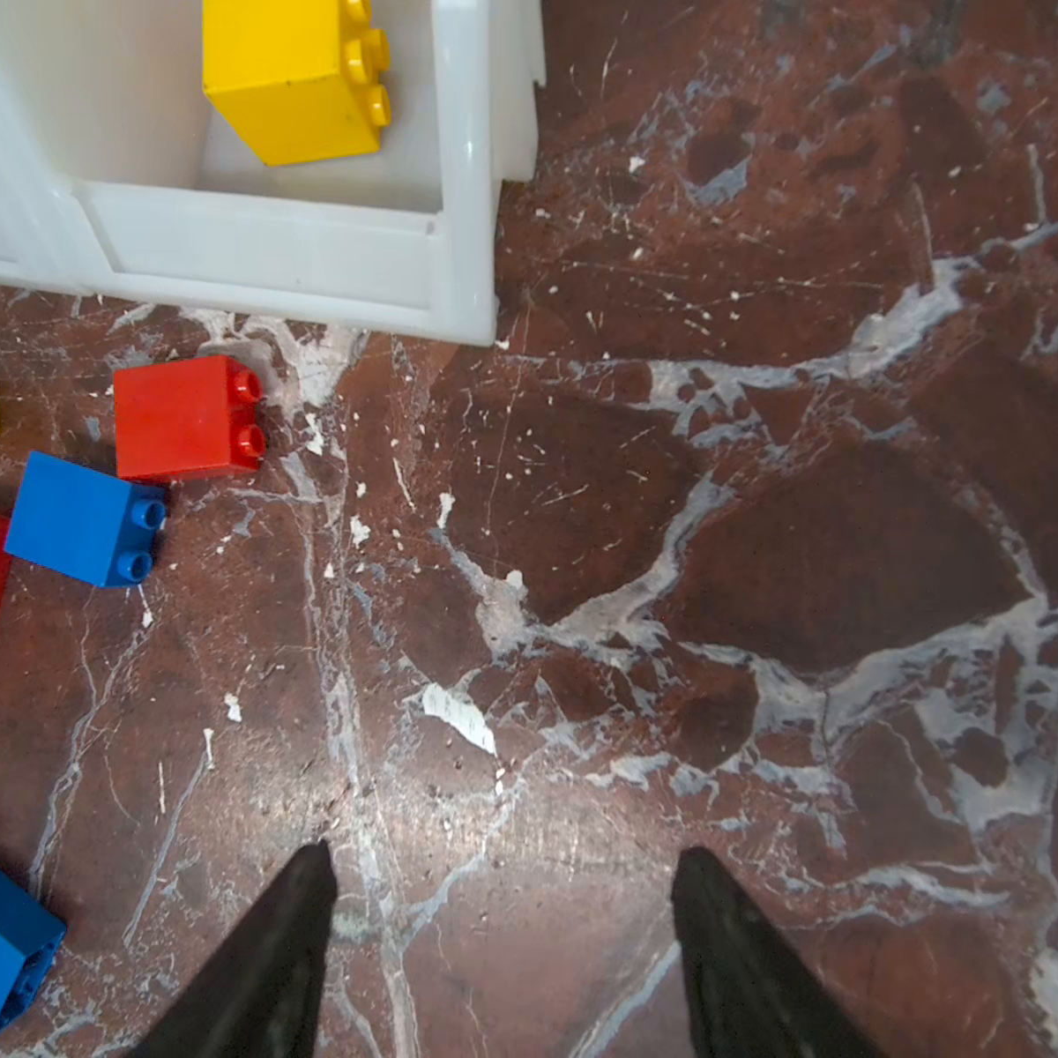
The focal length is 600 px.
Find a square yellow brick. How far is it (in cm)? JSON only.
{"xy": [296, 56], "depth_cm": 15.5}
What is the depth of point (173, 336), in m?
0.20
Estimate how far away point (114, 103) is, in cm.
16.0
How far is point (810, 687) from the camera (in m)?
0.16
